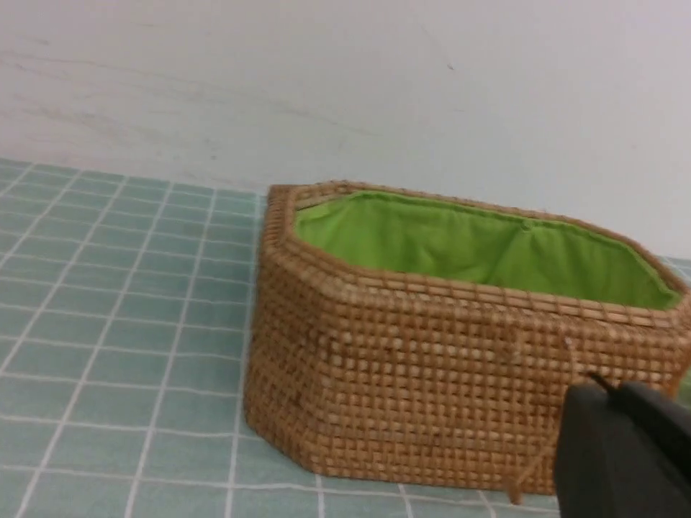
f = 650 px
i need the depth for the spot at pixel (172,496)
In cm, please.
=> 33.6 cm
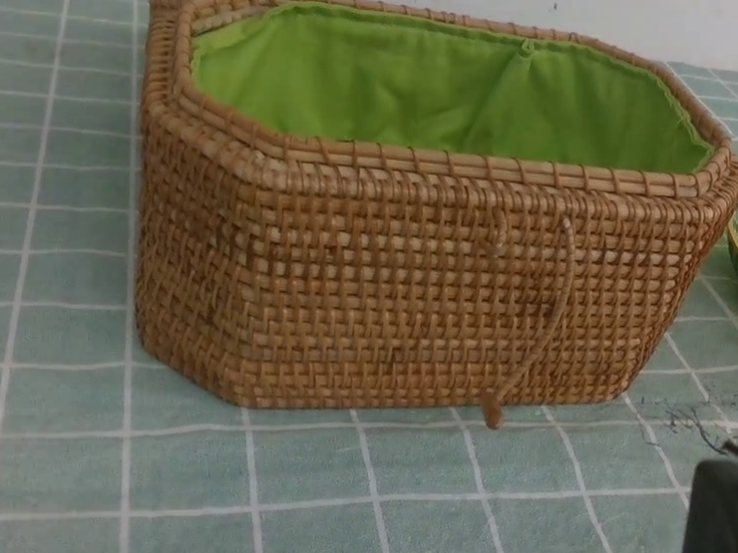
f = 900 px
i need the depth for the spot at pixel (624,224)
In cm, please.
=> 36.3 cm
